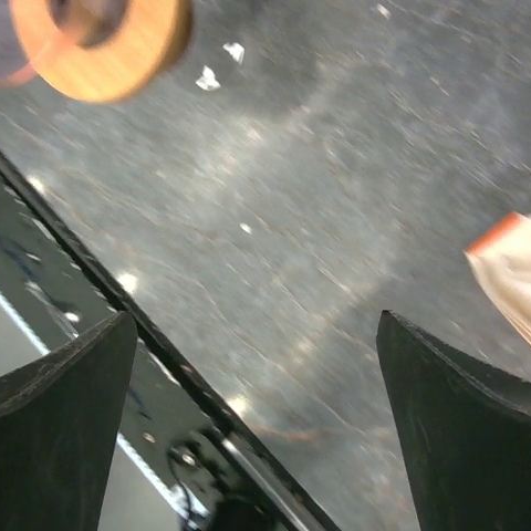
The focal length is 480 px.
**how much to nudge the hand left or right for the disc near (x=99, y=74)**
Left 9.3 centimeters.

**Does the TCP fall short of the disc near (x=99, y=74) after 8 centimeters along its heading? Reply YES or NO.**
YES.

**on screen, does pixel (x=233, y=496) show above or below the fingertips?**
Below.

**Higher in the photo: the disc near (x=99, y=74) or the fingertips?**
The disc near (x=99, y=74).

